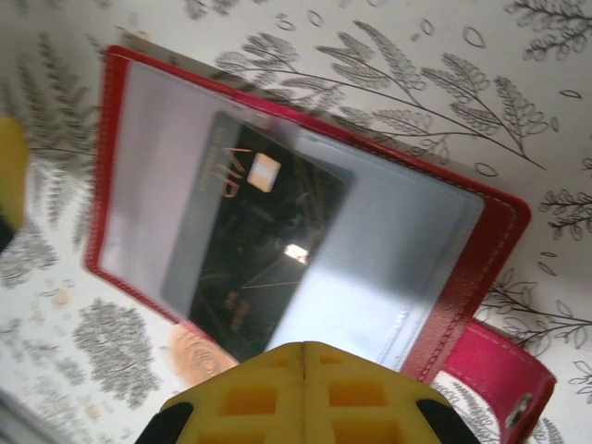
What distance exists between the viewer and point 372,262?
12.5cm

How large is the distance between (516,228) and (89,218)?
0.180 meters

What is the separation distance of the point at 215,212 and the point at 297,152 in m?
0.040

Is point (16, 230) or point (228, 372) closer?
point (228, 372)

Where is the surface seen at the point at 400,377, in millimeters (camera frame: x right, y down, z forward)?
(20, 31, 71)

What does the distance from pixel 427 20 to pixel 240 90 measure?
64mm

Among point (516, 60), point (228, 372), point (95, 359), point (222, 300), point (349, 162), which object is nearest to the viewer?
point (228, 372)

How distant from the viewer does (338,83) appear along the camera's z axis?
0.116 meters

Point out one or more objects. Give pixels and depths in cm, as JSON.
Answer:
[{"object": "black credit card", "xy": [269, 251], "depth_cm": 12.7}]

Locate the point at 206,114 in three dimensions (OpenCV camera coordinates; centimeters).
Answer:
(-3.2, -3.8, 12.7)

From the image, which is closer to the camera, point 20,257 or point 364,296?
point 364,296

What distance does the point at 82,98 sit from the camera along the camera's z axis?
159 millimetres

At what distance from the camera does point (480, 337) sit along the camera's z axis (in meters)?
0.115

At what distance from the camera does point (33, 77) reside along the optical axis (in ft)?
0.548

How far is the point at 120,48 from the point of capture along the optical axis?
0.439ft

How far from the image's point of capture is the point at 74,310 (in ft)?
0.641

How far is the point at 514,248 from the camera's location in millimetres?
107

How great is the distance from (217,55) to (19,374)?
0.243 meters
